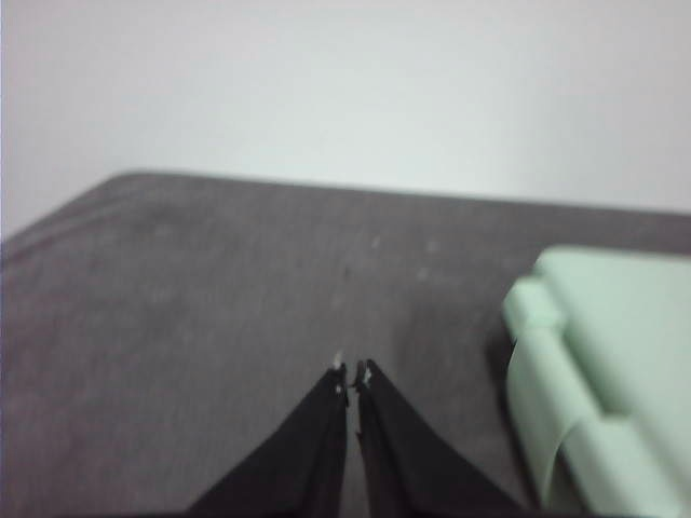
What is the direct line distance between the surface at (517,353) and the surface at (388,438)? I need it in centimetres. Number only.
22.5
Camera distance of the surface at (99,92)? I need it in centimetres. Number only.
65.1
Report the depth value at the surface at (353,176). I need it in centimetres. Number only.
70.7
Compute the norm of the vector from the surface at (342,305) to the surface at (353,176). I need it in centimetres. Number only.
32.7
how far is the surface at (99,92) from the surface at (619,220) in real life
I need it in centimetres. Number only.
70.9
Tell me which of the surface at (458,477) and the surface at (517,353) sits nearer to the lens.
surface at (458,477)
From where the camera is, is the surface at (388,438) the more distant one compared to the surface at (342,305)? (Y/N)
N
